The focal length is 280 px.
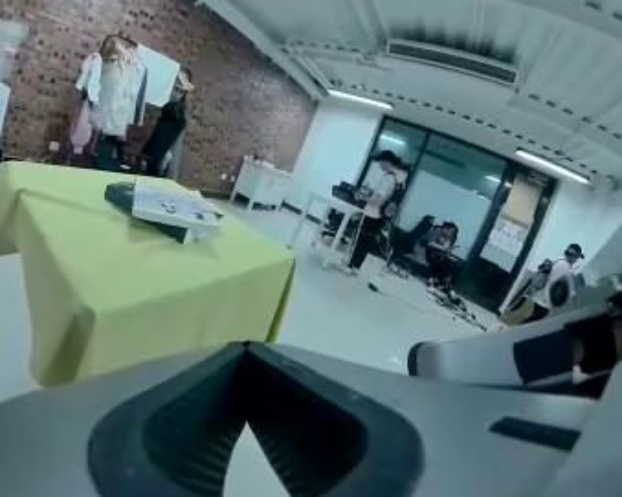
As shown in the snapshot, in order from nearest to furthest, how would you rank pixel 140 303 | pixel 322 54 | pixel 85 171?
pixel 140 303
pixel 85 171
pixel 322 54

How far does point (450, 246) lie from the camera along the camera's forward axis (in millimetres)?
5052

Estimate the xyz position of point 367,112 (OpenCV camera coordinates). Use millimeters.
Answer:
(1271, -2748, 5408)

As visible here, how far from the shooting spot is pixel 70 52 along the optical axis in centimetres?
146.2

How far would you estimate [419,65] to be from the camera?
109.78 inches

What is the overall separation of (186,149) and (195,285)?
345.0 cm

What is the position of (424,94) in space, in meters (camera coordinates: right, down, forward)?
(2.088, -2.570, 4.390)

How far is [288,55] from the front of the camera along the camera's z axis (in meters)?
3.98

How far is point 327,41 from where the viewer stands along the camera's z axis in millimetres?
3441

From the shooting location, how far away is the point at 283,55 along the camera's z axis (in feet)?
12.90

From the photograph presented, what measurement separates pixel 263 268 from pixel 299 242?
3.25 meters

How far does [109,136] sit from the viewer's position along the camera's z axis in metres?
1.88

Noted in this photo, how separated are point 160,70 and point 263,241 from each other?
2427mm

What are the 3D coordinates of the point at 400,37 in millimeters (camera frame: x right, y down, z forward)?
(1239, -2495, 2863)

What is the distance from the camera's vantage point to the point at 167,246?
0.49 metres

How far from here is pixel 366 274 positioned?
385.2 cm

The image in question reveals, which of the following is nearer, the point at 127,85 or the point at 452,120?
the point at 127,85

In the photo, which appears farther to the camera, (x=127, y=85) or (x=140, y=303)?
(x=127, y=85)

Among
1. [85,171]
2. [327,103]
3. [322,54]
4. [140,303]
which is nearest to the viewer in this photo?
[140,303]

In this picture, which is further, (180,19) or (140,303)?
(180,19)

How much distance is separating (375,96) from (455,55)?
8.953ft

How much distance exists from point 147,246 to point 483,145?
20.300ft

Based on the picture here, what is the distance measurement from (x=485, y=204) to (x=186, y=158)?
530.6 centimetres
